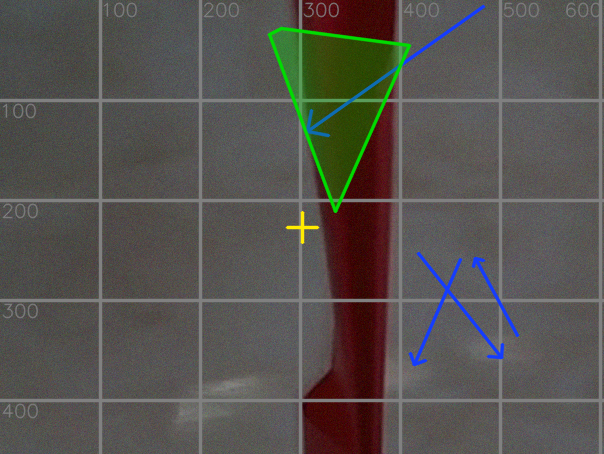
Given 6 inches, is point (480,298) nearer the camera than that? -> No
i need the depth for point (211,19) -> 10.2 inches
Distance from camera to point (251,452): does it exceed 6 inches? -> Yes
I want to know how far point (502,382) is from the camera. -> 10.6 inches
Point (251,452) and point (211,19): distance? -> 4.8 inches
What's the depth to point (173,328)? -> 9.6 inches
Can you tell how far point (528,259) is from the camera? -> 10.9 inches
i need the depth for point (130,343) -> 9.5 inches
